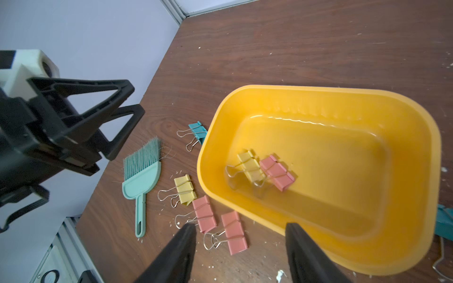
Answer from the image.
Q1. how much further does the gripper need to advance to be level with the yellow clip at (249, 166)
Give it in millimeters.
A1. 152 millimeters in the pointing direction.

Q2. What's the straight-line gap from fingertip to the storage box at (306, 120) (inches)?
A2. Distance is 8.5 inches.

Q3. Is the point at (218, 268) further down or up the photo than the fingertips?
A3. In the photo, the point at (218, 268) appears further down.

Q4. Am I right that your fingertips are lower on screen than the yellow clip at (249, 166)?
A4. Yes.

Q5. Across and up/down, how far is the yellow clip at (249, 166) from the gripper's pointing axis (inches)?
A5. Shift 1.1 inches to the right and 2.4 inches down.

